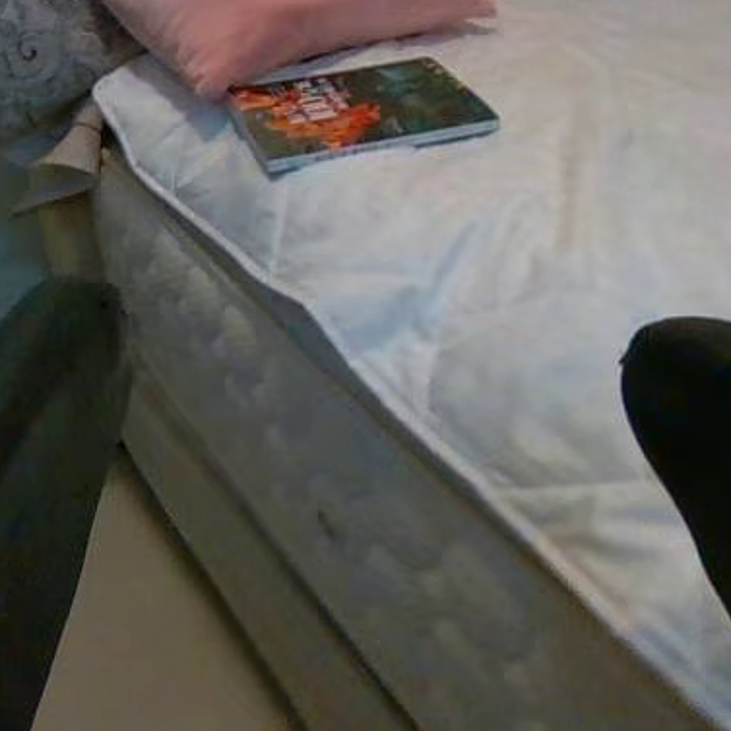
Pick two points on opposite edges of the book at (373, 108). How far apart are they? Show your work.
Real size ~ 20.1 cm
Endpoints: (242, 134), (470, 90)
Size in the image = sqrt((470 - 242)**2 + (134 - 90)**2) = 232 px
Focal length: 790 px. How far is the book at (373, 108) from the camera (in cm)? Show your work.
Distance from the camera = focal length * real size / size in the image = 790 * 20.1 / 232 = 68.4 cm
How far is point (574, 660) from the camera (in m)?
0.359
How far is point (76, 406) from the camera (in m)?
0.081
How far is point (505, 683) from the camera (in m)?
0.416
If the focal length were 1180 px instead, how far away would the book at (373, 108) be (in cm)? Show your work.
Distance from the camera = focal length * real size / size in the image = 1180 * 20.1 / 232 = 102.2 cm
